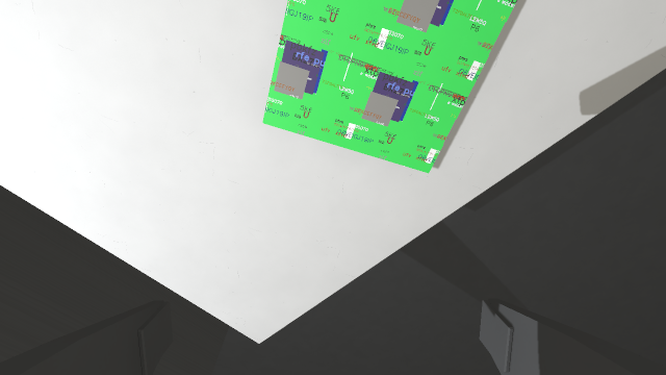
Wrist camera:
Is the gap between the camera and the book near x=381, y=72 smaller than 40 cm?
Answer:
Yes
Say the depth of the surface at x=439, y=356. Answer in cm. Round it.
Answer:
The camera is 160 cm from the surface at x=439, y=356.
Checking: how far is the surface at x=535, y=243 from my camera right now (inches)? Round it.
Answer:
Around 49 in.
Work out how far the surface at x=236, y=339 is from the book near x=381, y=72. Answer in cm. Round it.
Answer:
I'd say 165 cm.
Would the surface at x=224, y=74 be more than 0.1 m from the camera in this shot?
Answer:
Yes
